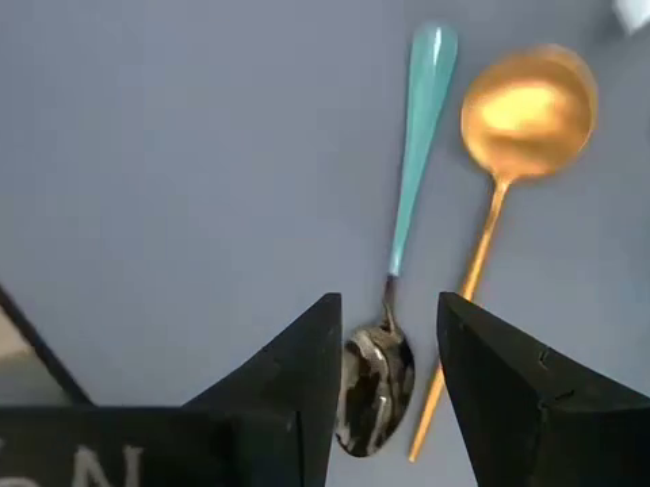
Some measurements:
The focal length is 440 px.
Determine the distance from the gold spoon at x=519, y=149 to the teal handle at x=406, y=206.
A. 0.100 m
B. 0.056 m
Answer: B.
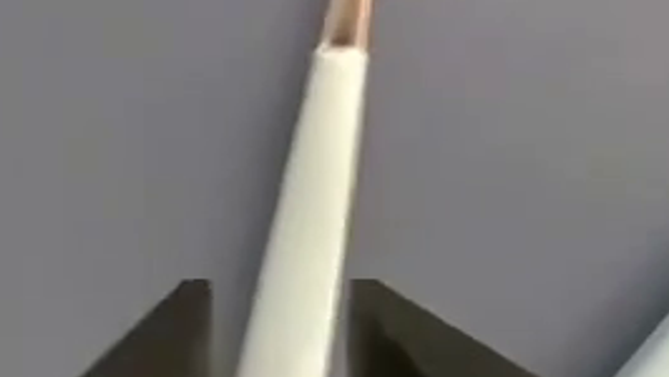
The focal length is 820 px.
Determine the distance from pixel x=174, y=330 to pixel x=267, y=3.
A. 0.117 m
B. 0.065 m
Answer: B.
